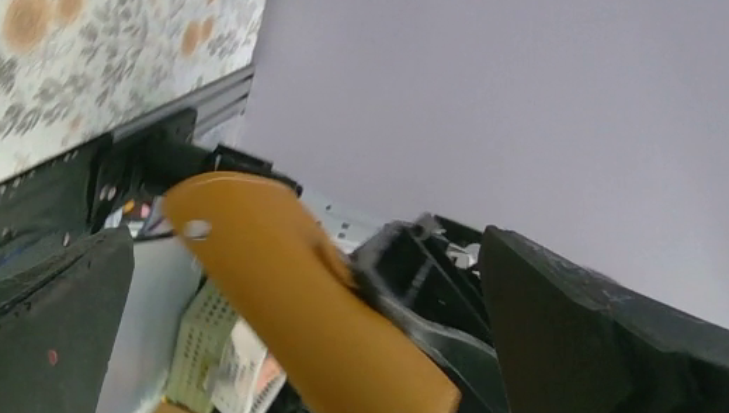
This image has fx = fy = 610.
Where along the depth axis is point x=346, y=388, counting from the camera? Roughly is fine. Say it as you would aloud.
seventeen centimetres
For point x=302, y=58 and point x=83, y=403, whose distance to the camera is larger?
point x=302, y=58
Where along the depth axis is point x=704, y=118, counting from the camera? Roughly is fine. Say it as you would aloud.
seventy-nine centimetres
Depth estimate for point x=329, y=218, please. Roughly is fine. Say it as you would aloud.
sixty centimetres
